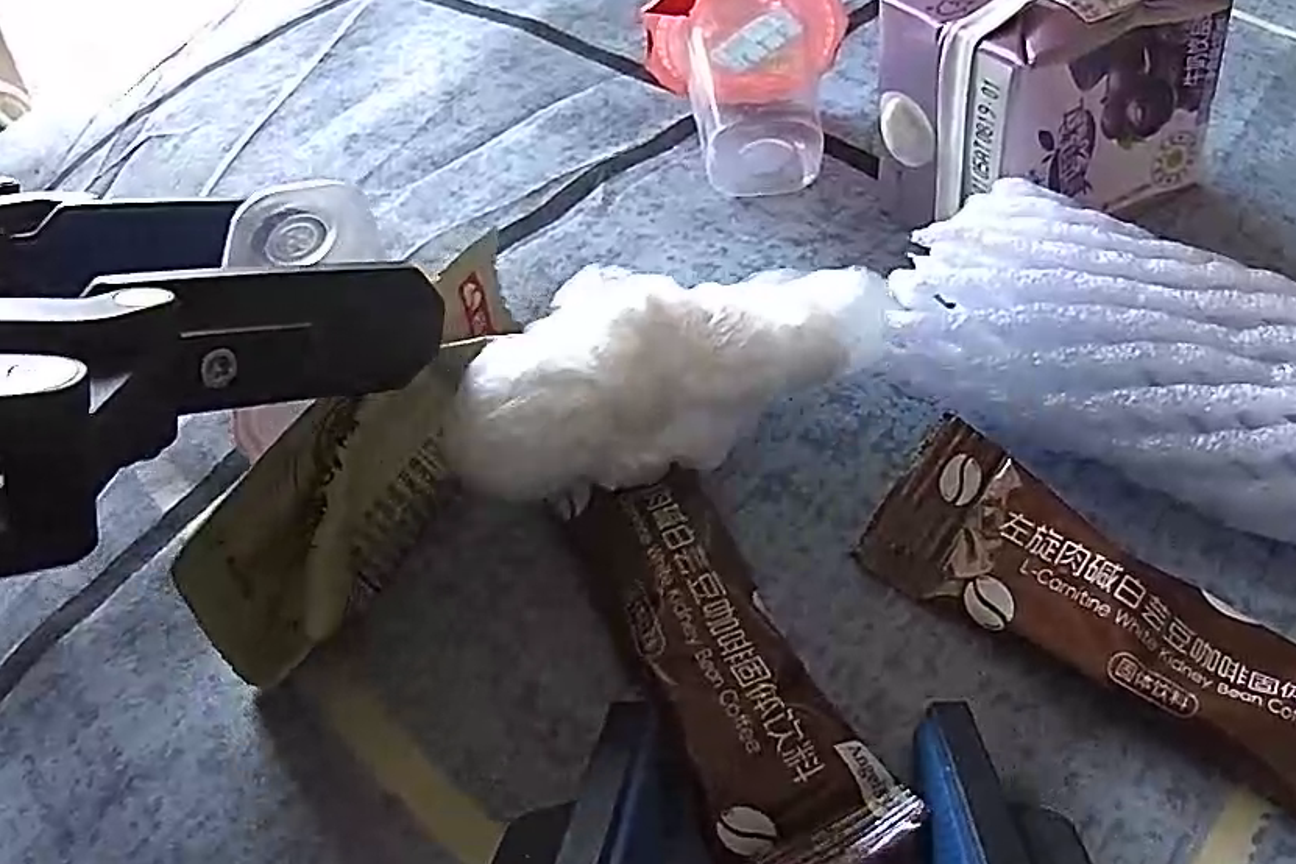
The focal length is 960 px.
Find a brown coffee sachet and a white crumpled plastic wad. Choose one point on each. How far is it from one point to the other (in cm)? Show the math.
Brown coffee sachet: pixel (741, 697), depth ≈ 12.3 cm
White crumpled plastic wad: pixel (632, 385), depth ≈ 12.9 cm
Gap across the image ≈ 4.4 cm
Depth gap = 12.9 - 12.3 = 0.6 cm
Total distance = √(gap across the image² + depth gap²) = √(4.4² + 0.6²) = 4.4 cm
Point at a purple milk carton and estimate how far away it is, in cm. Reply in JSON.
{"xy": [1037, 89], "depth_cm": 15.1}
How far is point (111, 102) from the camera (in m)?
0.249
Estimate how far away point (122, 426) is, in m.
0.084
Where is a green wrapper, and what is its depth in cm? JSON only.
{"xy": [336, 510], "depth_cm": 13.1}
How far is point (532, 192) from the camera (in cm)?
20.1
